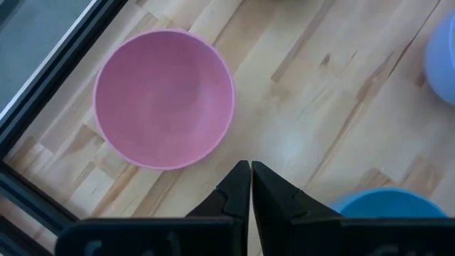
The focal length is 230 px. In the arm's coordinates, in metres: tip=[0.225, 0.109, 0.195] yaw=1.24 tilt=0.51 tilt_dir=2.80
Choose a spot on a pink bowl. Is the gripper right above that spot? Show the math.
Pink bowl: pixel (164, 100)
Going straight down, the gripper lands at: (237, 169)
Offset right in the image: about -0.095 m
Offset up in the image: about 0.090 m
Image right, in the arm's axes = (cos(yaw), sin(yaw)) = (cos(1.24), sin(1.24)) = (0.325, 0.946)
Image up, in the arm's axes = (-sin(yaw), cos(yaw)) = (-0.946, 0.325)
Move = offset right * image right + offset up * image up = -0.095 * (0.325, 0.946) + 0.090 * (-0.946, 0.325) = (-0.116, -0.061) m
Goal = tip + move = (0.225, 0.109) + (-0.116, -0.061) = (0.109, 0.048) m
Length of the move = sqrt((-0.116)^2 + (-0.061)^2) = 0.131 m
Lined up (within 0.02 m)? 0.131 >= 0.02, so no
